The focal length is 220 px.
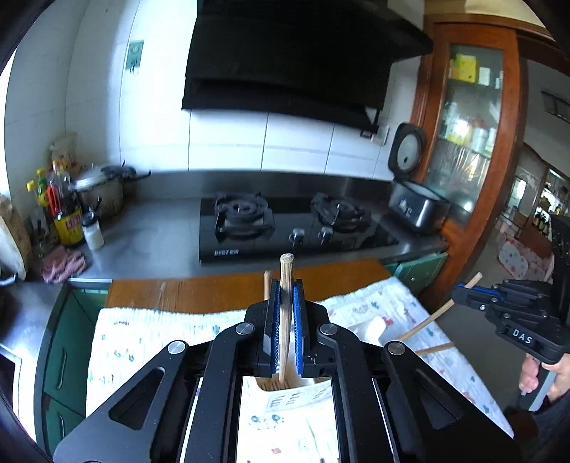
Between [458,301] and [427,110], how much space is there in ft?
4.184

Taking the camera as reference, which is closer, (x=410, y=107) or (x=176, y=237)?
(x=176, y=237)

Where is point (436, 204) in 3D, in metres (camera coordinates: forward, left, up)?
(0.833, -0.679, 0.116)

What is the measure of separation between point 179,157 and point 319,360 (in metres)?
0.961

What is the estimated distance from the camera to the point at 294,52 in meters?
0.640

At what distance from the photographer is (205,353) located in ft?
0.212

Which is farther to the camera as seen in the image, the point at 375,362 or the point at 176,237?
the point at 176,237

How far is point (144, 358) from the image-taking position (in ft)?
0.938

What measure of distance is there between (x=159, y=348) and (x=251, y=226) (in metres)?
0.496

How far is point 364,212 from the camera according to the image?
0.909 meters

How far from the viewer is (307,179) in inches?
41.35

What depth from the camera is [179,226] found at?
0.696m

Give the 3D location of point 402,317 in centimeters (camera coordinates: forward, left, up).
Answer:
(46.4, -28.5, -21.7)

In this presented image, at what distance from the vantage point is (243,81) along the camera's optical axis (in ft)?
2.219

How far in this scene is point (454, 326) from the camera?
1.122 m

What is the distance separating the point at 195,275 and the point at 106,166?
1.843ft

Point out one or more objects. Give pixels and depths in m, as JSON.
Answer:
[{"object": "wooden chopstick", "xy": [286, 271], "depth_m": 0.114}, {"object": "white utensil caddy", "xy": [371, 327], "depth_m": 0.290}]

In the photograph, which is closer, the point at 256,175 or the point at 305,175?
the point at 256,175
